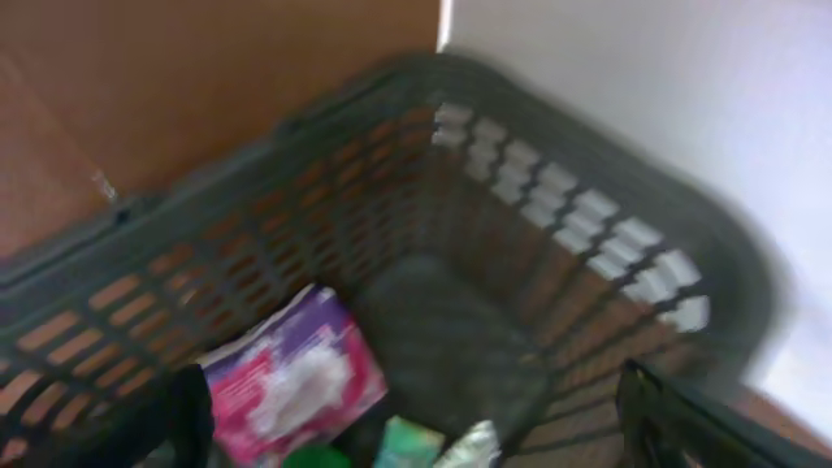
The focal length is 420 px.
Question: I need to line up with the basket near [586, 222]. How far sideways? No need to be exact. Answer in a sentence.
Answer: The side offset from the fingertips to the basket near [586, 222] works out to 13 cm right.

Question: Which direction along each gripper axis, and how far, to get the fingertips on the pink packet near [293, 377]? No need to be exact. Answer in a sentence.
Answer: Measured from the fingertips in the end effector's frame, the pink packet near [293, 377] lies 10 cm left, 19 cm down and 19 cm forward.

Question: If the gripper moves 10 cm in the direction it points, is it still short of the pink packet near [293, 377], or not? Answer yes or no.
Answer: Yes

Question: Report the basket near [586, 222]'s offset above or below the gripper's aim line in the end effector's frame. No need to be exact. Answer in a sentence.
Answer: The up/down move of the end effector in its own frame that lines it up with the basket near [586, 222] is 6 cm down.

